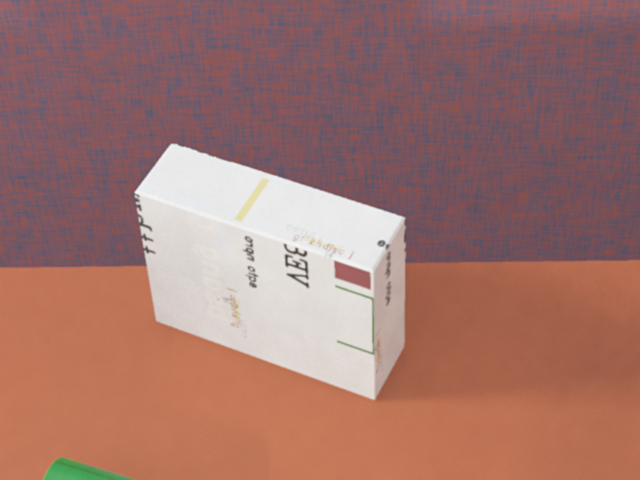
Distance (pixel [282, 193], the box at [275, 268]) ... 1.0in
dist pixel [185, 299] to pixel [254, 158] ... 14.3in
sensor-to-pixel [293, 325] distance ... 21.3in
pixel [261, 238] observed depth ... 20.2in
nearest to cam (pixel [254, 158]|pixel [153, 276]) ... pixel [153, 276]
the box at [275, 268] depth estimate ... 20.5in
